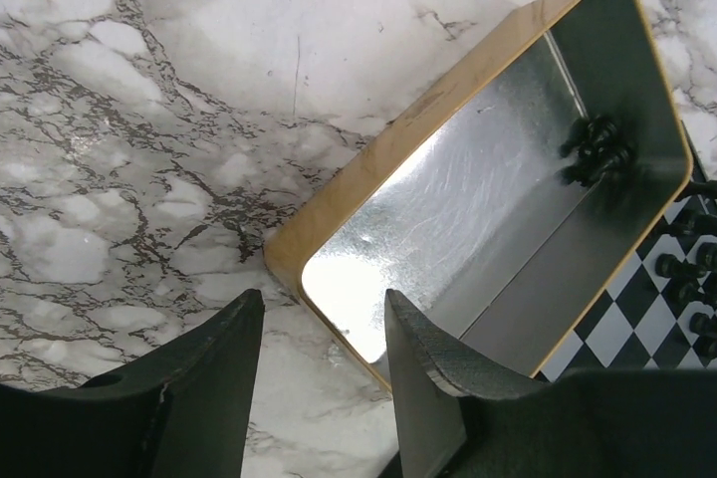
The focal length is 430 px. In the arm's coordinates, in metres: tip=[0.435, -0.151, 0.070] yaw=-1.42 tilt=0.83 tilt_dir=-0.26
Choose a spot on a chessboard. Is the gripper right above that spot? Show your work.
Chessboard: at (630, 334)
Going straight down, the gripper lands at: (292, 280)
Gap right in the image ≈ 0.225 m
Gap up in the image ≈ -0.053 m
Image right, in the arm's axes = (cos(yaw), sin(yaw)) = (cos(-1.42), sin(-1.42)) = (0.150, -0.989)
Image up, in the arm's axes = (-sin(yaw), cos(yaw)) = (0.989, 0.150)
Move = gap right × image right + gap up × image up = 0.225 × (0.150, -0.989) + (-0.053) × (0.989, 0.150) = (-0.019, -0.230) m
Goal = tip + move = (0.435, -0.151) + (-0.019, -0.230) = (0.416, -0.381) m
Distance to move = √((-0.019)² + (-0.230)²) = 0.231 m
Lined up (within 0.02 m)? 0.231 ≥ 0.02, so no
